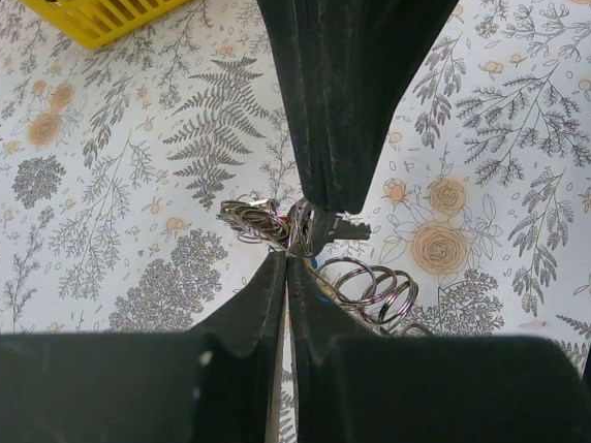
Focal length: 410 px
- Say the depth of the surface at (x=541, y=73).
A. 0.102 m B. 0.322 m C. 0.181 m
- B
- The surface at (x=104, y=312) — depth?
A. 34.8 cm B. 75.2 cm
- A
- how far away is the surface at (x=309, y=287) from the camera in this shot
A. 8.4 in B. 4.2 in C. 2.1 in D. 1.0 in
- B
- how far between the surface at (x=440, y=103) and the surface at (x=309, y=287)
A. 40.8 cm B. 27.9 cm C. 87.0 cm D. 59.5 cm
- B
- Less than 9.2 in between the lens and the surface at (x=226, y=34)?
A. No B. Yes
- A
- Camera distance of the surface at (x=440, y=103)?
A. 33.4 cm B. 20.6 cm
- A
